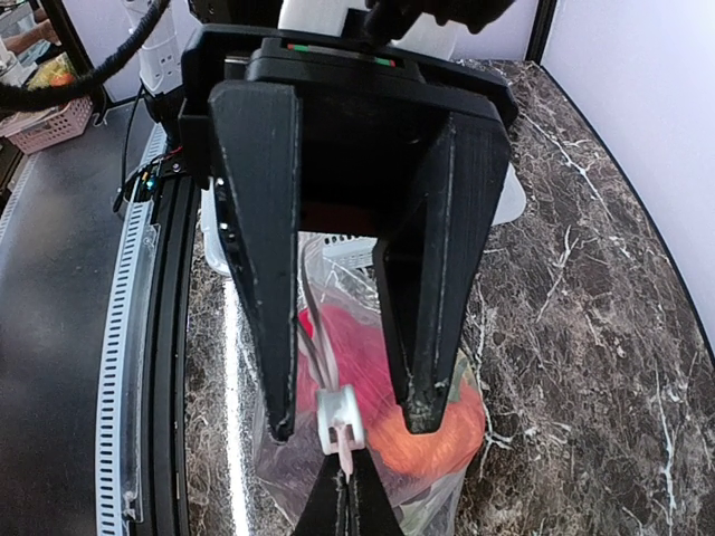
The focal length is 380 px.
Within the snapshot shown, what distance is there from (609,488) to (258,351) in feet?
1.493

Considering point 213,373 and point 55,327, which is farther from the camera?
point 55,327

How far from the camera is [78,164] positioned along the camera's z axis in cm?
62.3

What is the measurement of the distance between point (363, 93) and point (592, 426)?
442 mm

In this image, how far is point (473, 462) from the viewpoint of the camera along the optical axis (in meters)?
0.348

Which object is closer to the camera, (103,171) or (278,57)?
(278,57)

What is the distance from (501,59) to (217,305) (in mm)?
811

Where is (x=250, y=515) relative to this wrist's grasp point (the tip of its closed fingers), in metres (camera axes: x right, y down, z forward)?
(-0.099, 0.202, 0.237)

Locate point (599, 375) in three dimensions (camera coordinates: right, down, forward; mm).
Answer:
(303, 128, 378)

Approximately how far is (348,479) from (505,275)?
1.398ft

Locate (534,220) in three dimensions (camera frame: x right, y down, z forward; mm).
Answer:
(265, -68, 494)

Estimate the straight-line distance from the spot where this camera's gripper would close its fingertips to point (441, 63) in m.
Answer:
0.117

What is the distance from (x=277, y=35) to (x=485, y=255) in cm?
43.2

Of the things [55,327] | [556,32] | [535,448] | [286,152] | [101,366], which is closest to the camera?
[286,152]

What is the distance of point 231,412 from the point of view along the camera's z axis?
388 millimetres

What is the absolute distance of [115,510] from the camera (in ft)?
1.062

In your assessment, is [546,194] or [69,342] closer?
[69,342]

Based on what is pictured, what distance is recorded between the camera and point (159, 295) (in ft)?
1.527

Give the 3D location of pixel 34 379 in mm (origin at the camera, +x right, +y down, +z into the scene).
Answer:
(-448, 158, 406)

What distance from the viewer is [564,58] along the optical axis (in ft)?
2.132

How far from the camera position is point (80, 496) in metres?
0.330

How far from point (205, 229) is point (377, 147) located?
319 mm

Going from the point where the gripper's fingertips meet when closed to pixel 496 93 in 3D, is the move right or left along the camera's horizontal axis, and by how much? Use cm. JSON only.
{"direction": "right", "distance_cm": 4.7}

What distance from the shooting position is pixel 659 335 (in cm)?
39.3

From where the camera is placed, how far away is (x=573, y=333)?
0.408 metres

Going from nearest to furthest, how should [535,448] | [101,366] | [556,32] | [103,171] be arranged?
1. [535,448]
2. [101,366]
3. [103,171]
4. [556,32]

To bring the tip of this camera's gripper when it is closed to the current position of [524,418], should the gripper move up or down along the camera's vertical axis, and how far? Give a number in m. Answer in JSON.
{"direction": "down", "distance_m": 0.111}
